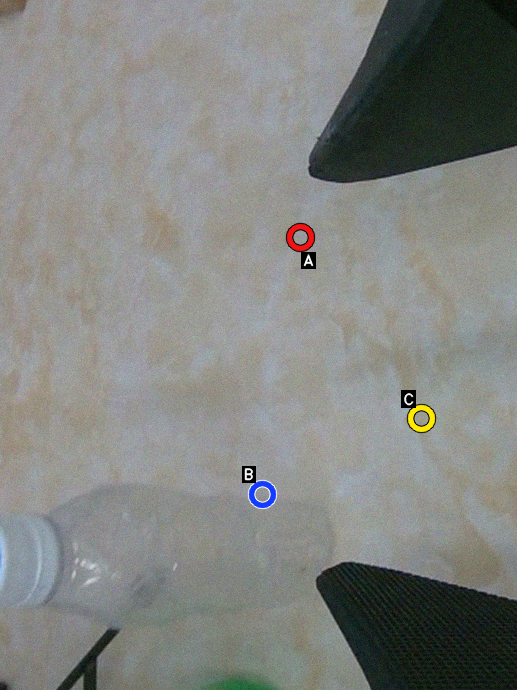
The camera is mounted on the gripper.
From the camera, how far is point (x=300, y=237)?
42.2cm.
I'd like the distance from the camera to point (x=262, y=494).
39.9cm.
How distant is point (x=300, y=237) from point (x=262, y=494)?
16.7cm.
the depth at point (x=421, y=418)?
35.6cm.
